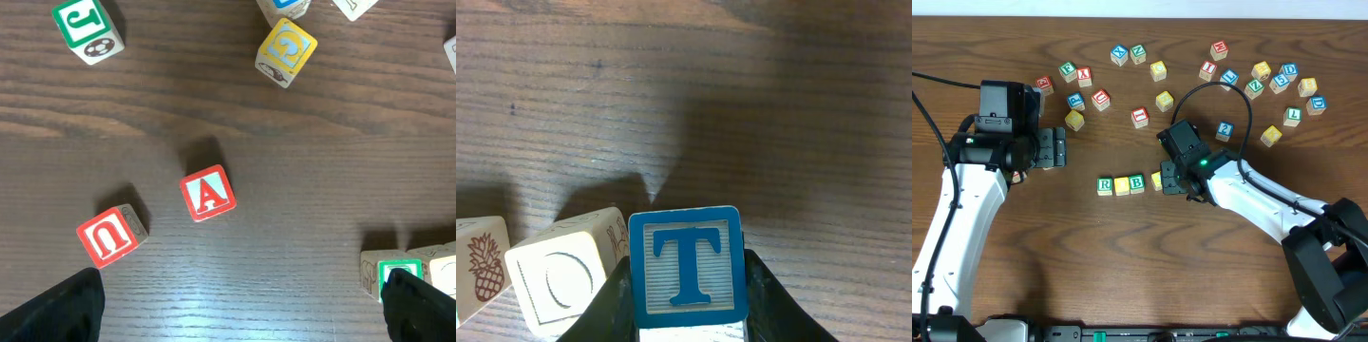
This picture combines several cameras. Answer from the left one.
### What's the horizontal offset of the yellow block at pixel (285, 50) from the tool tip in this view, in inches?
1.2 in to the right.

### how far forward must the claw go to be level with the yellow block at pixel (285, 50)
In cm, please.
16.2 cm.

